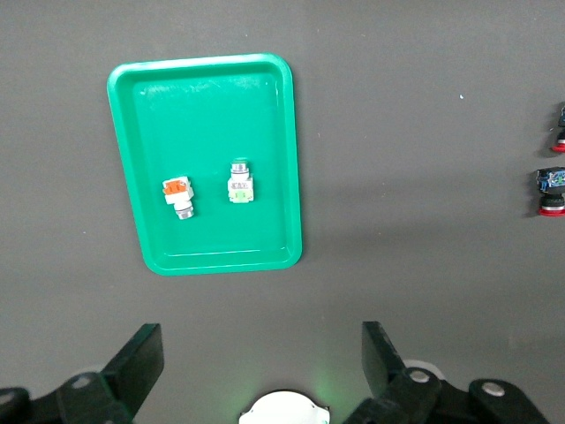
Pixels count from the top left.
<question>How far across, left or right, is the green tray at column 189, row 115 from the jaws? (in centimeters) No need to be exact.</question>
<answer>left 14</answer>
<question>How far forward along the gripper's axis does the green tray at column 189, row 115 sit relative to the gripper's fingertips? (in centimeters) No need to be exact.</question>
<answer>37</answer>
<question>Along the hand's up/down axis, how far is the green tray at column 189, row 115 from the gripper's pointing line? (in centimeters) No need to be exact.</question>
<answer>up 18</answer>
